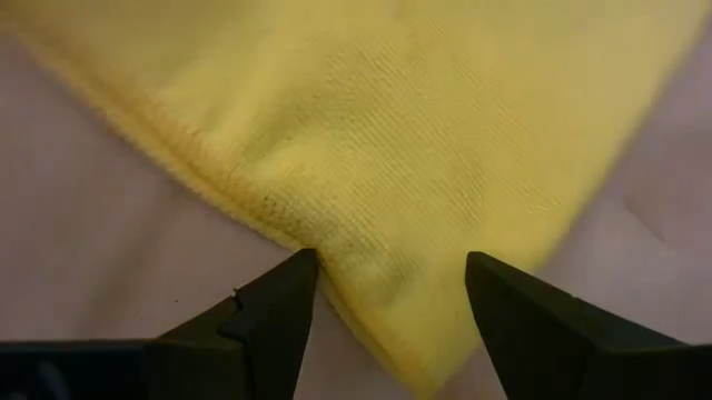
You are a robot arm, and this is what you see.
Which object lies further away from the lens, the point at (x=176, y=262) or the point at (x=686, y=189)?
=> the point at (x=686, y=189)
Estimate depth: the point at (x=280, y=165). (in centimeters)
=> about 10 centimeters
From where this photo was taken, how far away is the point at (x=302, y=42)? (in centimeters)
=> about 11 centimeters
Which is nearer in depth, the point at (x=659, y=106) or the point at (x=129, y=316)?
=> the point at (x=129, y=316)
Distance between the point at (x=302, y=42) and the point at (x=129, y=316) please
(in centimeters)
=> about 9 centimeters
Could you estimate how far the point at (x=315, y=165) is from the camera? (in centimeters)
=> about 11 centimeters
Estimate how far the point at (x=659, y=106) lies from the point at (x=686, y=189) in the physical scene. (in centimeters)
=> about 4 centimeters
